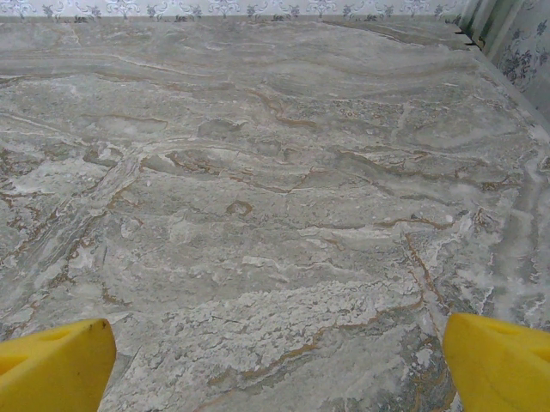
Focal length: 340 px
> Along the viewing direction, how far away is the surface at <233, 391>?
Around 13.7 centimetres.
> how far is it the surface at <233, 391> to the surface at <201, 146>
Around 15.6 centimetres.
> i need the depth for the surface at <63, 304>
Around 15.9 centimetres.
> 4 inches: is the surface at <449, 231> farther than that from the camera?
Yes.
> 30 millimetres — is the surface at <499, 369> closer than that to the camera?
No.
